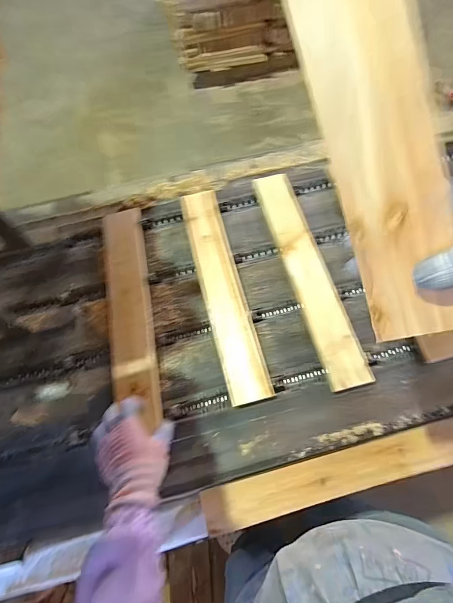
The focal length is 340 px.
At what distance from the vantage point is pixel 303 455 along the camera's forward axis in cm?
50.2

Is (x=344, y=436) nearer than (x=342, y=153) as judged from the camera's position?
No

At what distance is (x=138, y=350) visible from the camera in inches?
22.00

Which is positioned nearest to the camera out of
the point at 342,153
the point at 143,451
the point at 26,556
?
the point at 342,153

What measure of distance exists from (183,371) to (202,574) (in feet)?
2.918

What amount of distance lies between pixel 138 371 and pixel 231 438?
17.5cm

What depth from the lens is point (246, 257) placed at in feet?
2.189

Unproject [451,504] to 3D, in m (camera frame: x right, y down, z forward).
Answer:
(0.868, 0.782, 1.327)

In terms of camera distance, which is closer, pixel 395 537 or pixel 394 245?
pixel 394 245

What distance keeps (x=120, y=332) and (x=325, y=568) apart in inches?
16.50

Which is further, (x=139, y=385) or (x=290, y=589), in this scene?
(x=139, y=385)

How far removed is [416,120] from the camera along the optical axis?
21.7cm

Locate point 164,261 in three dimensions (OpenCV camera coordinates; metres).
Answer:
(-0.119, -0.076, 0.660)

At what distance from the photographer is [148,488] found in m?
0.413

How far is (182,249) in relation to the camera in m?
0.678

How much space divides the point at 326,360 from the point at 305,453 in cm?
14.3

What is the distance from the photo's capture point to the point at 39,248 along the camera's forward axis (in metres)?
0.590

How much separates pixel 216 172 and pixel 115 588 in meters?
0.720

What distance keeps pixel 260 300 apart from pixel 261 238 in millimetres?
148

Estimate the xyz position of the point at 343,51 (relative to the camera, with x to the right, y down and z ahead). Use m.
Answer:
(0.073, -0.156, 0.215)

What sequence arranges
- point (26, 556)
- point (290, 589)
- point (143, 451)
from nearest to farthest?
point (290, 589)
point (143, 451)
point (26, 556)

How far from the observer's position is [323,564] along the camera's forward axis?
1.121 ft

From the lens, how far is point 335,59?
8.57 inches
